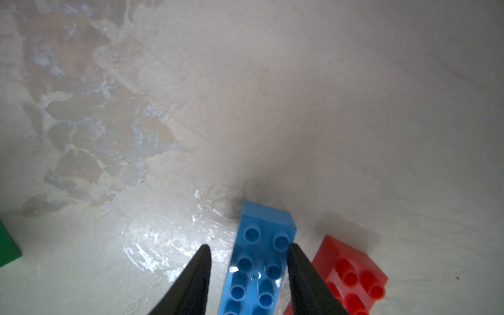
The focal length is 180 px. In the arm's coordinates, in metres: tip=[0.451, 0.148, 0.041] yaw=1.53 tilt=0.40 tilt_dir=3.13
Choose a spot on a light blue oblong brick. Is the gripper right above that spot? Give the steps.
Light blue oblong brick: at (256, 272)
Going straight down, the gripper lands at: (250, 257)
Offset right in the image: about 0.003 m
Offset up in the image: about -0.008 m
Image right, in the arm's axes = (cos(yaw), sin(yaw)) = (cos(1.53), sin(1.53)) = (0.041, 0.999)
Image up, in the arm's axes = (-sin(yaw), cos(yaw)) = (-0.999, 0.041)
Move = offset right * image right + offset up * image up = 0.003 * (0.041, 0.999) + (-0.008) * (-0.999, 0.041) = (0.008, 0.003) m
Goal = tip + move = (0.451, 0.148) + (0.008, 0.003) = (0.459, 0.151) m
Distance to move = sqrt(0.008^2 + 0.003^2) = 0.009 m
Lined up (within 0.02 m)? 0.009 < 0.02, so yes
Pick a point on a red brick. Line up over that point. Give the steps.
Red brick: at (352, 272)
Going straight down, the gripper lands at: (250, 257)
Offset right in the image: about 0.055 m
Offset up in the image: about -0.010 m
Image right, in the arm's axes = (cos(yaw), sin(yaw)) = (cos(1.53), sin(1.53)) = (0.041, 0.999)
Image up, in the arm's axes = (-sin(yaw), cos(yaw)) = (-0.999, 0.041)
Move = offset right * image right + offset up * image up = 0.055 * (0.041, 0.999) + (-0.010) * (-0.999, 0.041) = (0.012, 0.055) m
Goal = tip + move = (0.451, 0.148) + (0.012, 0.055) = (0.463, 0.203) m
Distance to move = sqrt(0.012^2 + 0.055^2) = 0.056 m
Lined up before moving (within 0.02 m)? 0.056 >= 0.02, so no
